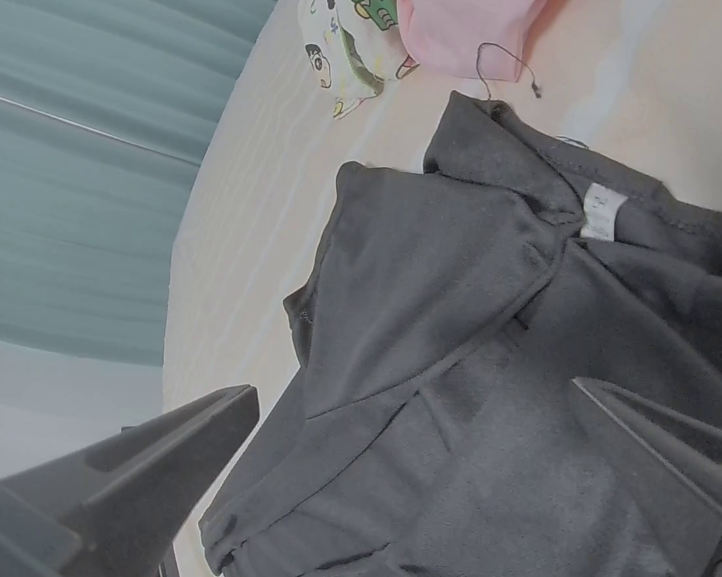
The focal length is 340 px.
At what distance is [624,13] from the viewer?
8.7 cm

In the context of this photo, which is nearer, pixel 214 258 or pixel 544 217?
pixel 544 217

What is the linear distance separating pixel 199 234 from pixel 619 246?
86.4 cm

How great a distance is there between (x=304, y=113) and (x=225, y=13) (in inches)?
46.57

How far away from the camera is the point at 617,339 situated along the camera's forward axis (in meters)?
0.093

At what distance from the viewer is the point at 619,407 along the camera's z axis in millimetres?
65

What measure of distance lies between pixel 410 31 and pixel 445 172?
0.336 feet

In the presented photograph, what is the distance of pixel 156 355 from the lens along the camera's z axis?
7.148 feet

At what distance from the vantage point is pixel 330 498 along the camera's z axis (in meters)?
0.209

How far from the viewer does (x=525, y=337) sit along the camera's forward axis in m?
0.120

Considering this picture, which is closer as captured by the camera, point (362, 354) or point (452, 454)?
point (452, 454)

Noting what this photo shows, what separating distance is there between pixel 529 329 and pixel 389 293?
8.0cm

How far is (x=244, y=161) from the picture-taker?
549mm

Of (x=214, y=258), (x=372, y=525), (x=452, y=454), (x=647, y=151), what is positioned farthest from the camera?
(x=214, y=258)

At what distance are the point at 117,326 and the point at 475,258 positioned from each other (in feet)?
7.783

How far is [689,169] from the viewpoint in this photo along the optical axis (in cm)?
7.6

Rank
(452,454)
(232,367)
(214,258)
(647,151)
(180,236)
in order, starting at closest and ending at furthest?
(647,151)
(452,454)
(232,367)
(214,258)
(180,236)

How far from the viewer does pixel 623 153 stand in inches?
3.77

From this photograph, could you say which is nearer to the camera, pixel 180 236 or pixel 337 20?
pixel 337 20

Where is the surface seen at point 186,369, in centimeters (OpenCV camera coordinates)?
(-35.4, 17.2, 67.0)

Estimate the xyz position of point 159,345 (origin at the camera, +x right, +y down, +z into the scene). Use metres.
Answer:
(-1.328, 0.413, 2.136)

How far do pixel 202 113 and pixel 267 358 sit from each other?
1.370m

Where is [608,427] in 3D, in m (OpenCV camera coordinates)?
(0.056, 0.035, 0.067)
